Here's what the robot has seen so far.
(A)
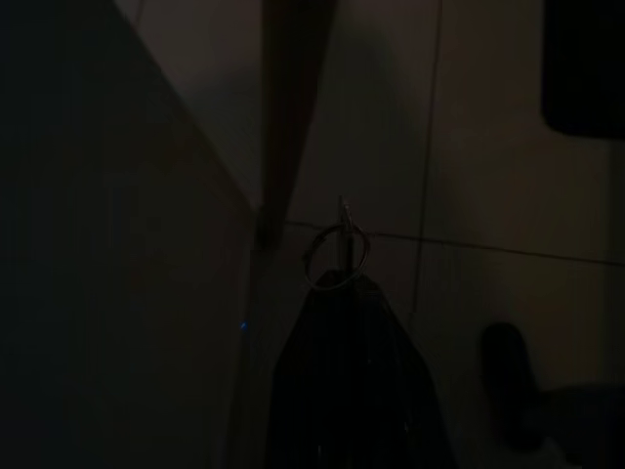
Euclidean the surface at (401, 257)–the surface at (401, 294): 6.2 cm
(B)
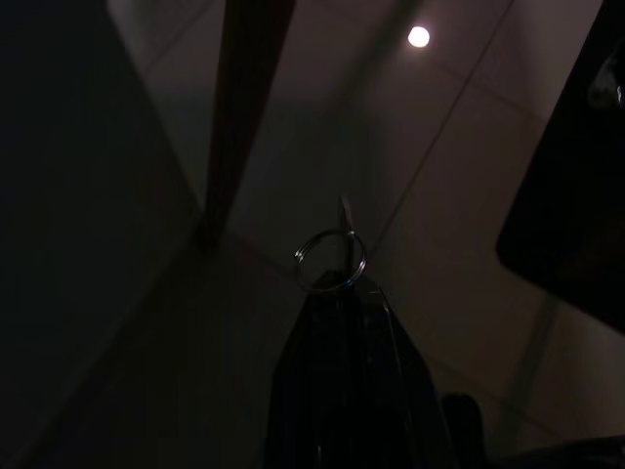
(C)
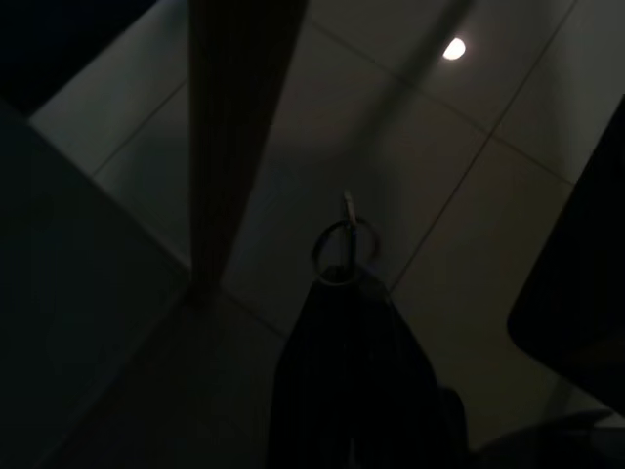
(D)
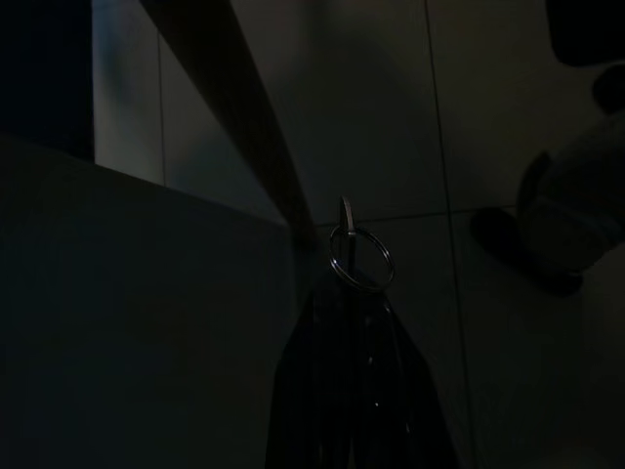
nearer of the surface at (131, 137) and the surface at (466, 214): The surface at (466, 214)
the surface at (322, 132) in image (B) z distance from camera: 80.1 cm
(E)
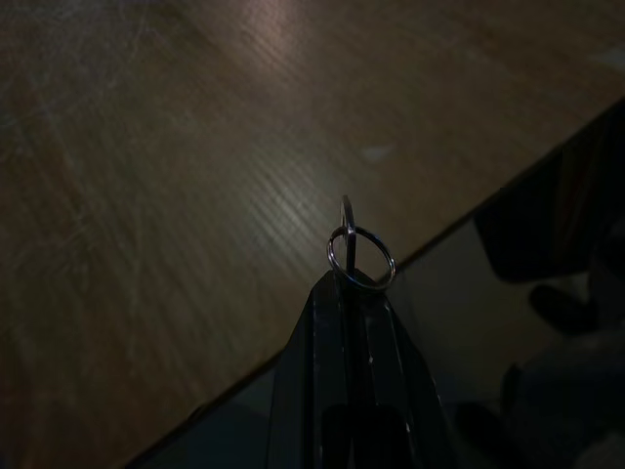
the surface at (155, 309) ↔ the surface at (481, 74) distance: 16.5 cm
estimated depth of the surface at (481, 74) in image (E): 17.1 cm
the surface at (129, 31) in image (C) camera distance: 81.9 cm
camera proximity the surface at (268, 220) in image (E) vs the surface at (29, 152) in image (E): The surface at (268, 220) in image (E)
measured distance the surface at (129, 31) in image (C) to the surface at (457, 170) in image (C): 74.9 cm
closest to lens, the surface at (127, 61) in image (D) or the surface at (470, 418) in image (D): The surface at (470, 418) in image (D)
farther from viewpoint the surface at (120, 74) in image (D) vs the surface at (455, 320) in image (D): The surface at (120, 74) in image (D)
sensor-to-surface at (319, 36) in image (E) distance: 20.4 cm
